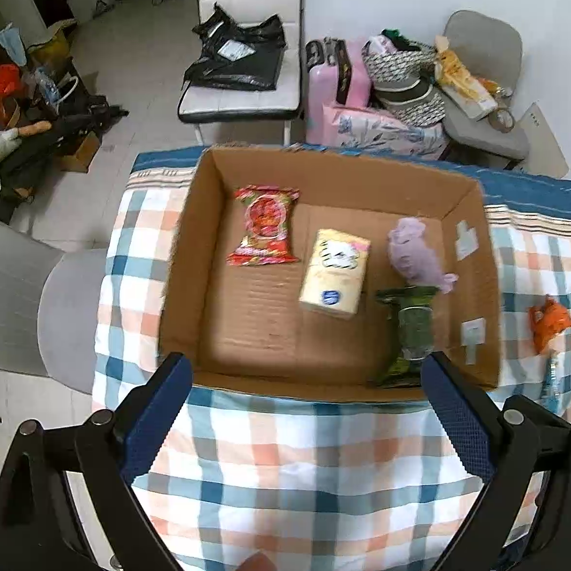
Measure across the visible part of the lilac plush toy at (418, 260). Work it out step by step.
True size ~ 8.7 cm
Edge pixels: (396, 226), (434, 286)
Size in pixels = sqrt((434 - 396)**2 + (286 - 226)**2) = 71 px
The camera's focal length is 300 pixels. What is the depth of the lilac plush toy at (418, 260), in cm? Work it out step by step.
Distance = focal length * true size / size in pixels = 300 * 8.7 / 71 = 36.8 cm
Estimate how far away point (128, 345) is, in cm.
33.7
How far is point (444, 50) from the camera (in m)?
0.834
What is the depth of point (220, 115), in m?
0.876
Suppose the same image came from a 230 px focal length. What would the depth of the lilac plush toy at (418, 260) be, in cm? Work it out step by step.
Distance = focal length * true size / size in pixels = 230 * 8.7 / 71 = 28.2 cm
